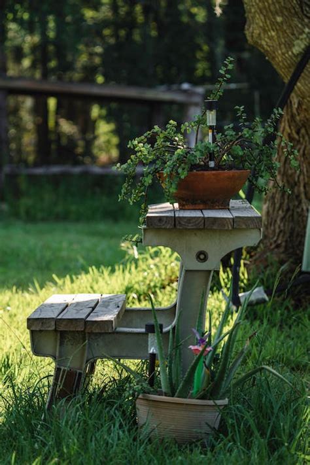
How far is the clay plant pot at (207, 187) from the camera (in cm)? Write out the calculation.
Edges: (175, 190), (241, 189)
Real size ≈ 27.8 cm
Size in pixels = √((241 - 175)² + (190 - 189)²) = 66 px
Focal length ≈ 1430 px
Depth = focal length · real size / size in pixels = 1430 · 27.8 / 66 = 602.3 cm
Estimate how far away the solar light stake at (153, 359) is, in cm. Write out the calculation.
Edges: (152, 323), (152, 387)
Real size ≈ 24.9 cm
Size in pixels = 387 - 323 = 64 px
Depth = focal length · real size / size in pixels = 1430 · 24.9 / 64 = 556.4 cm
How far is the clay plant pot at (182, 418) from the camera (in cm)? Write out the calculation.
Edges: (136, 415), (220, 420)
Real size ≈ 30.9 cm
Size in pixels = √((220 - 136)² + (420 - 415)²) = 84 px
Depth = focal length · real size / size in pixels = 1430 · 30.9 / 84 = 526.0 cm
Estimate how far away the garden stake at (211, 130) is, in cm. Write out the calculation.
Edges: (210, 99), (210, 168)
Real size ≈ 29.6 cm
Size in pixels = 168 - 99 = 69 px
Depth = focal length · real size / size in pixels = 1430 · 29.6 / 69 = 613.4 cm
